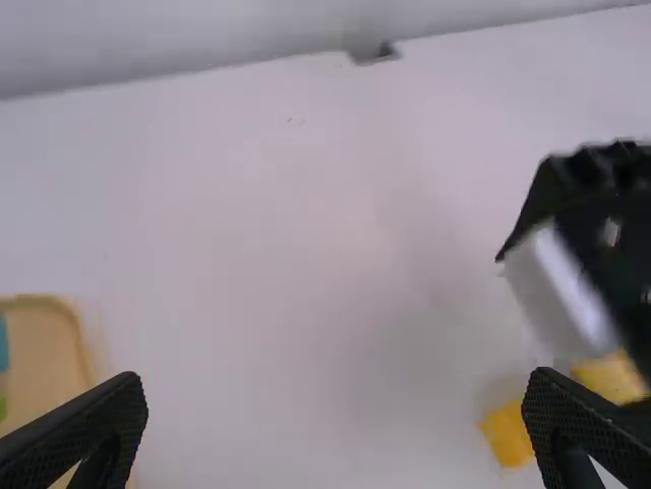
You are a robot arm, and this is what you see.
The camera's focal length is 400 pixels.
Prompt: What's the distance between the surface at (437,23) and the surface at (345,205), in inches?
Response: Straight line: 13.4 inches.

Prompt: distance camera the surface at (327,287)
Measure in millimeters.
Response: Roughly 299 millimeters.

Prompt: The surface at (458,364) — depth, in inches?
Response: Depth: 11.3 inches.

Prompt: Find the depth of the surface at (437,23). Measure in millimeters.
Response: That's 521 millimeters.

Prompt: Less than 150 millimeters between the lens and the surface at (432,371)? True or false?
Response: false

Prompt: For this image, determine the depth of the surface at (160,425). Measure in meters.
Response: 0.234 meters, roughly.

